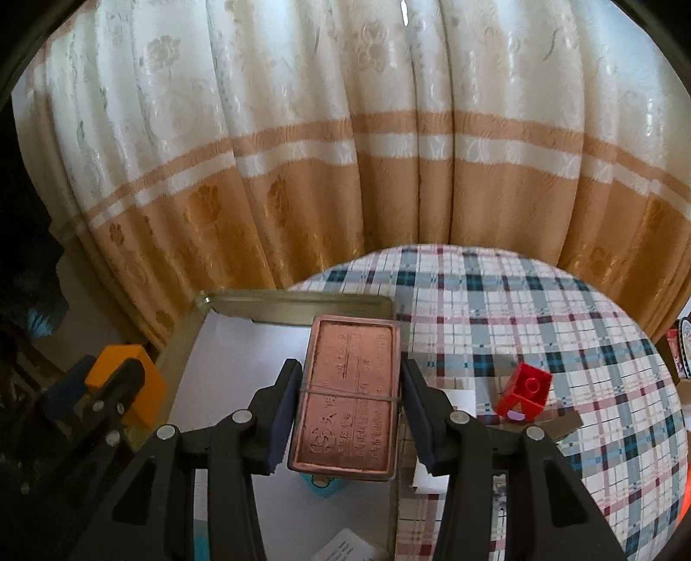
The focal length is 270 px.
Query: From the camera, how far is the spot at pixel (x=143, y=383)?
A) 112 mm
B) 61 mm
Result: A) 112 mm
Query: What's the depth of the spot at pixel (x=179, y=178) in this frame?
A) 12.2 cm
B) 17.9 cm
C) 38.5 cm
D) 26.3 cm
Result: C) 38.5 cm
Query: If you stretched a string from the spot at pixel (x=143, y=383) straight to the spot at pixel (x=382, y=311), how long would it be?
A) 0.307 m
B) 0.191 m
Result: B) 0.191 m
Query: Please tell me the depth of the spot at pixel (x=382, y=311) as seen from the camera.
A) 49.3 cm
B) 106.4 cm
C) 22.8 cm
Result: C) 22.8 cm
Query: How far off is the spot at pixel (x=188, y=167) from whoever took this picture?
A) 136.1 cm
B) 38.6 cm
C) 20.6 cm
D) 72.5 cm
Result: B) 38.6 cm
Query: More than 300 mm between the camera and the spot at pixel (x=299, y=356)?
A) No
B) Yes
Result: A) No
